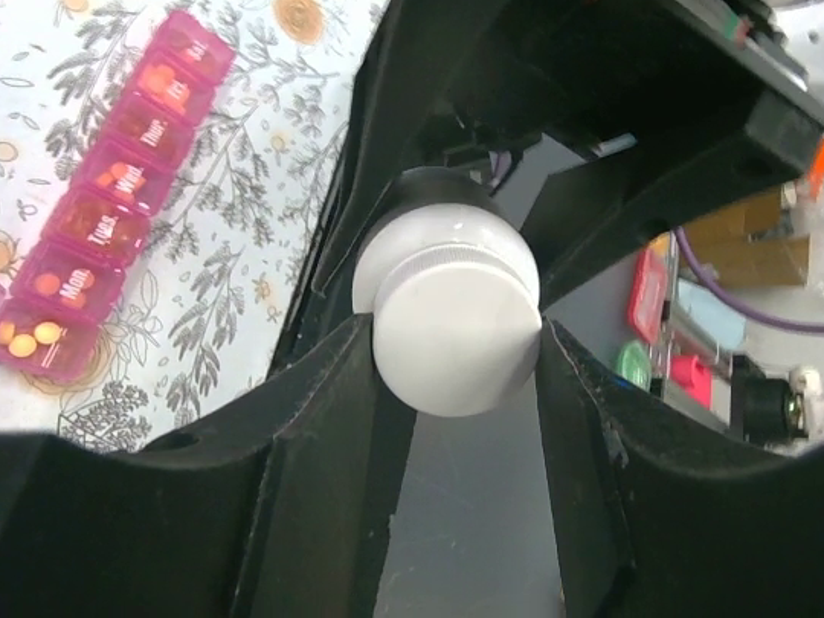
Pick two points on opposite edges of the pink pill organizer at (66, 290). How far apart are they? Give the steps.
Real span ≈ 19.8 cm
Edges: (15, 367), (184, 12)
Apparent span = sqrt((184 - 15)^2 + (367 - 12)^2) = 393 px
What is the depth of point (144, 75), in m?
0.307
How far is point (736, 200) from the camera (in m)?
0.148
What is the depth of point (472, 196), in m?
0.168
